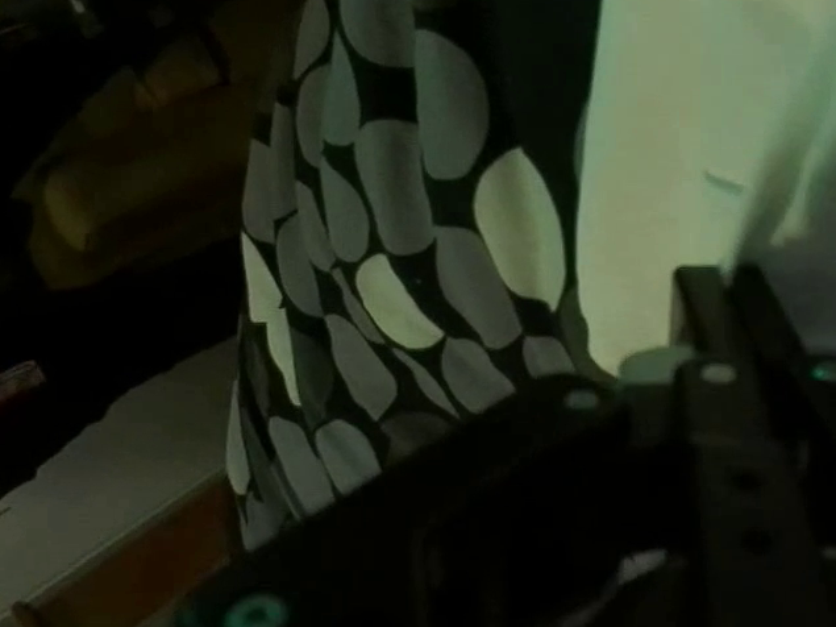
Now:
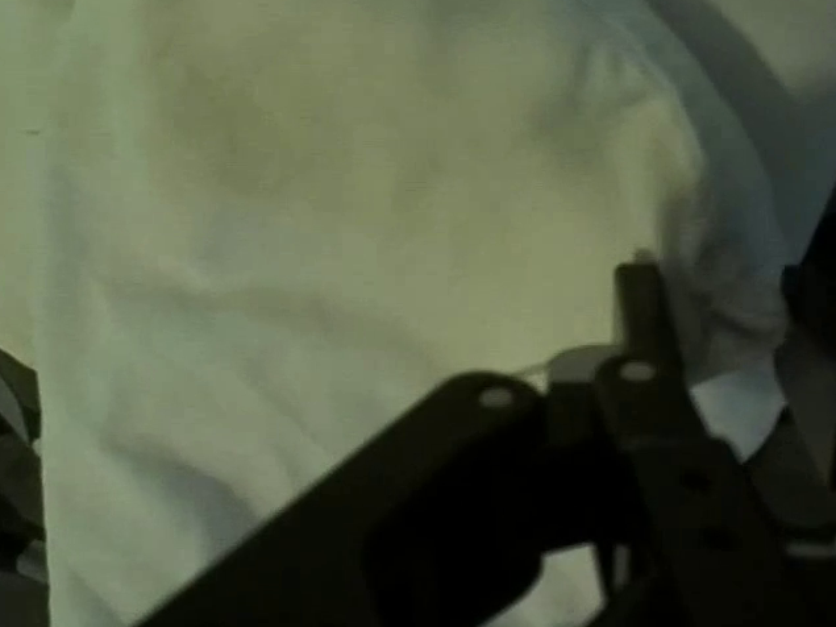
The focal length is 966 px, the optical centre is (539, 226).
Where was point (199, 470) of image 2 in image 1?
out of view
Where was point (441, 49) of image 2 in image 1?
out of view
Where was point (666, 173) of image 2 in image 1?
out of view
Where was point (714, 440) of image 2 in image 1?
on the gripper
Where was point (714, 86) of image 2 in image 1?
out of view
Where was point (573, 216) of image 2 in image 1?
out of view
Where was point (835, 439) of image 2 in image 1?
on the gripper
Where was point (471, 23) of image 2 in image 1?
out of view
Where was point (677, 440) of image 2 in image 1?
on the gripper
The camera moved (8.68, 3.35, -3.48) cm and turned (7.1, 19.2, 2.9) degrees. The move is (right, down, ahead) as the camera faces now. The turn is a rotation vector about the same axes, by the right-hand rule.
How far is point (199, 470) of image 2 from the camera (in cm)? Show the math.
Same point in image 1: out of view, so can't triangulate
Depth ≈ 22.6 cm
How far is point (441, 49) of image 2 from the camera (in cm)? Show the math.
Same point in image 1: out of view, so can't triangulate
Depth ≈ 17.7 cm
